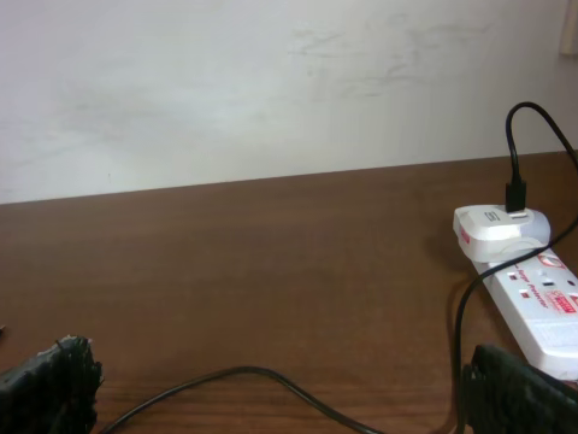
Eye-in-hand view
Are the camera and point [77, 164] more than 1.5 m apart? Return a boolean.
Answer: False
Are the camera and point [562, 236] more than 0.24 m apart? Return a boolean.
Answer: True
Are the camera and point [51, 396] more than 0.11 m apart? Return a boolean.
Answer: False
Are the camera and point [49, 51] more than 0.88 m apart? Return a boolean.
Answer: False
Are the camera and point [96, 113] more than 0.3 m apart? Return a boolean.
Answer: True
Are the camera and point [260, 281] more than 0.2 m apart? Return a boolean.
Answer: True
